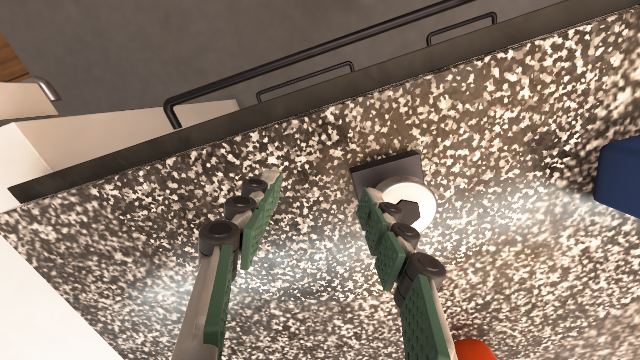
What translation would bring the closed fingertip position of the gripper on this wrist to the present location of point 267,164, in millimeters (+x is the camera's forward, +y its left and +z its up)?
(92, 57, 33)

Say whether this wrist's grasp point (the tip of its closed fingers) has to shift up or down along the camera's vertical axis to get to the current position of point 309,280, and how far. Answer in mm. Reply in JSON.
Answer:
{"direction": "down", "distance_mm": 117}

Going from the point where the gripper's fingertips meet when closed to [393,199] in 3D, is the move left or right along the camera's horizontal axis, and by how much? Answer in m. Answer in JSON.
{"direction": "right", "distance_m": 0.063}

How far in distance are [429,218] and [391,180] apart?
0.05 metres

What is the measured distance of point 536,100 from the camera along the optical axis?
0.714 ft

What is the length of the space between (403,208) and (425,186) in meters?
0.03

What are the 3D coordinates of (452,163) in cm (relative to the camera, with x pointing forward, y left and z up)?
(24.1, -14.1, 1.8)

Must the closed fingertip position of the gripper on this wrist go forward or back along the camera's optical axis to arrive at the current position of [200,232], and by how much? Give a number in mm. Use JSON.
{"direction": "back", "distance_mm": 65}

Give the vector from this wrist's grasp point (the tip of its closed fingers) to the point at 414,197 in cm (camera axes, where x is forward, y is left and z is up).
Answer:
(4.5, -8.0, 0.1)

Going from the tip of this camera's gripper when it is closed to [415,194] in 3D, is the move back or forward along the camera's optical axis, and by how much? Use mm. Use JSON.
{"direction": "forward", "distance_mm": 43}

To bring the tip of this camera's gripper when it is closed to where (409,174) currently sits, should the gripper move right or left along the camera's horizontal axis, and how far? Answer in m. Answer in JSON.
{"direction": "right", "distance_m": 0.089}

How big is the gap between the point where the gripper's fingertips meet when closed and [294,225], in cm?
13.0

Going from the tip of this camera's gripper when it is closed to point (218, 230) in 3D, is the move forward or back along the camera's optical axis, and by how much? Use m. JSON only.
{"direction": "back", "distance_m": 0.062}

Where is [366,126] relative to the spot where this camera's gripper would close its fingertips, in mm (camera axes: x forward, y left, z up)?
(78, -46, 70)

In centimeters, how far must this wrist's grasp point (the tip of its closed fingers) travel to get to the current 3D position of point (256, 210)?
5.2

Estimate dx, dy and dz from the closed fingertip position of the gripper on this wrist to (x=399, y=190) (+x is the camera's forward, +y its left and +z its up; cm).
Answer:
(4.2, -6.7, 0.8)

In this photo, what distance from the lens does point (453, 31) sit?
38.74 inches

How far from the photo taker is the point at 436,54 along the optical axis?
0.767ft

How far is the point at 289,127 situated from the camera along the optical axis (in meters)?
0.23
